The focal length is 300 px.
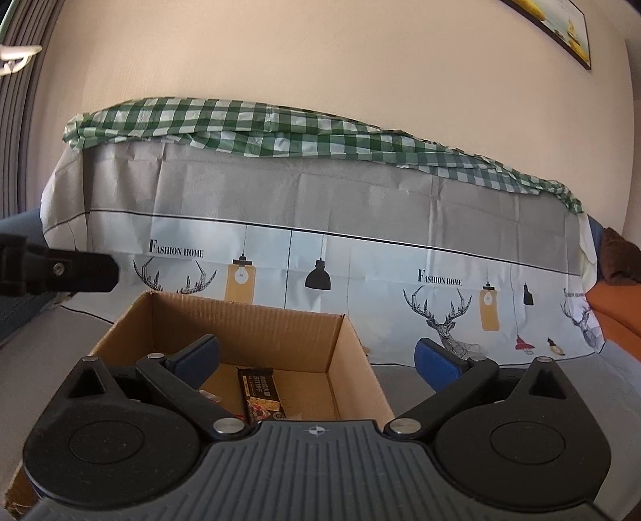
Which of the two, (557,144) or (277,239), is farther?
(557,144)

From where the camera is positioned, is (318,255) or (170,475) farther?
(318,255)

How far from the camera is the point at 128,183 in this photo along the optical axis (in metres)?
0.560

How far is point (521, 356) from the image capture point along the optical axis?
0.595 metres

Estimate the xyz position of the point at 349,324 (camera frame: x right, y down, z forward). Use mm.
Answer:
(41, 72, 379)

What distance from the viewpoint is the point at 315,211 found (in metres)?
0.649

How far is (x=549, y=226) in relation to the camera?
770 millimetres

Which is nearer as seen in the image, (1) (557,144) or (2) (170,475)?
(2) (170,475)

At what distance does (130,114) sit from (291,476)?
76.7cm

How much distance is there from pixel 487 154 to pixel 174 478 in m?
1.019

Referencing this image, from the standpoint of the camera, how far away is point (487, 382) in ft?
0.241

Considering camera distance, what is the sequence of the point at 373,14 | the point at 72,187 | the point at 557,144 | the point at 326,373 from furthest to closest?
the point at 557,144 > the point at 373,14 > the point at 72,187 > the point at 326,373

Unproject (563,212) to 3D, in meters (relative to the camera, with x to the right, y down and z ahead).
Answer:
(0.880, -0.201, 0.785)

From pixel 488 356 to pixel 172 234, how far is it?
760mm

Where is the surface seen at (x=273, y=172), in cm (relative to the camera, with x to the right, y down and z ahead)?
(-9.6, -20.9, 62.3)

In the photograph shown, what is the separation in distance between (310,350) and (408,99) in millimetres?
734

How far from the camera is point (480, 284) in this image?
2.297 ft

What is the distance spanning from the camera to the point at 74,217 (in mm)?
486

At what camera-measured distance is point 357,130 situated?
65.0 centimetres

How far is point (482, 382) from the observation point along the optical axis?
7.2cm

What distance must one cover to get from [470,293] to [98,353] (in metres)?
0.762

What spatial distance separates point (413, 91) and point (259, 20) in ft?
1.652

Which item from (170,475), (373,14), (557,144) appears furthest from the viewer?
(557,144)
